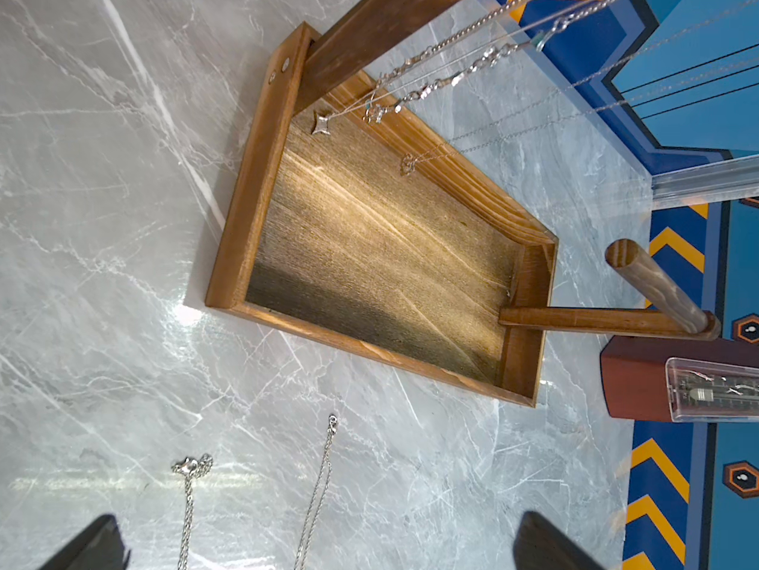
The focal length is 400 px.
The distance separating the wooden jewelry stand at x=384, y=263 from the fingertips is 22 centimetres.
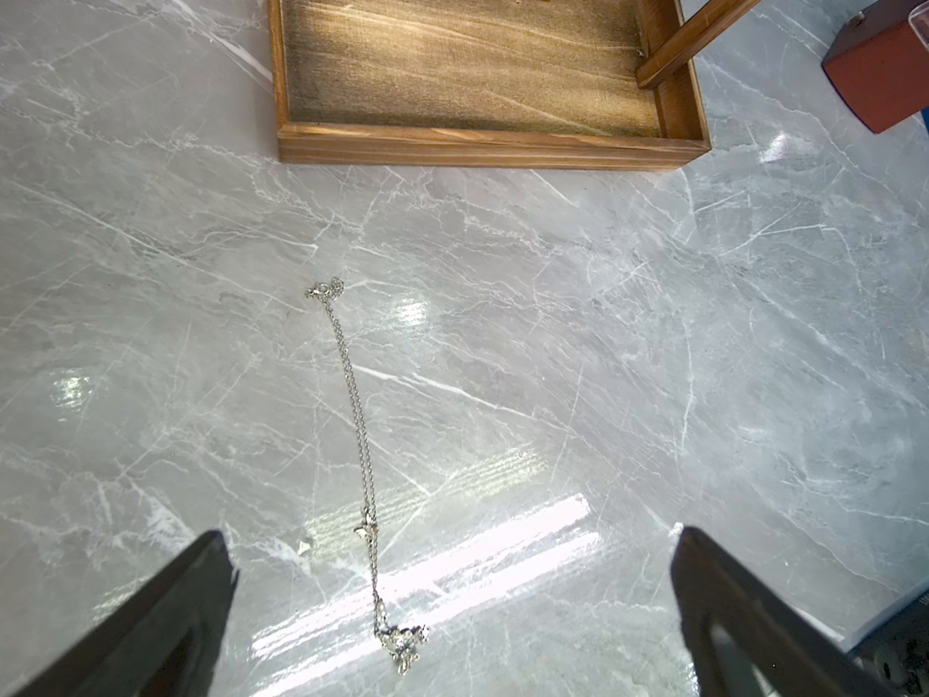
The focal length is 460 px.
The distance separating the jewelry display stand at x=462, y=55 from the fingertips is 31 centimetres.
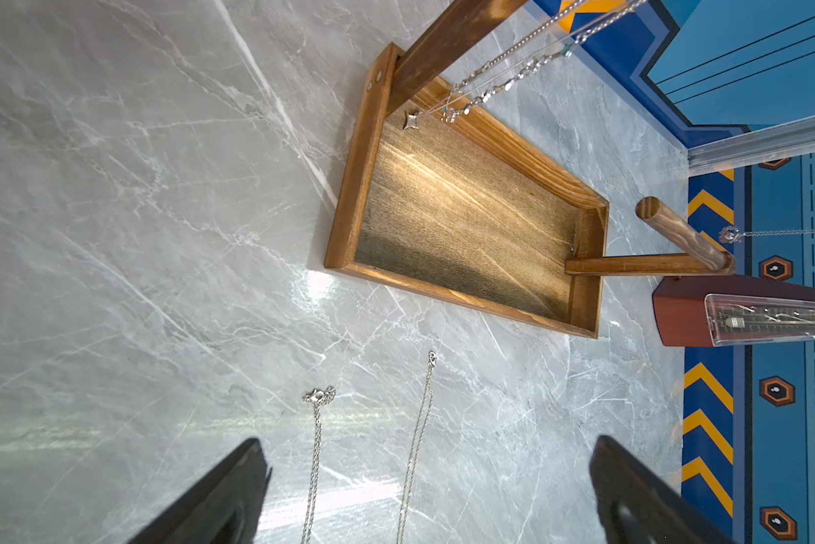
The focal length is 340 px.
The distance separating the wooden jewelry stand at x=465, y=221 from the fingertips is 23 centimetres.
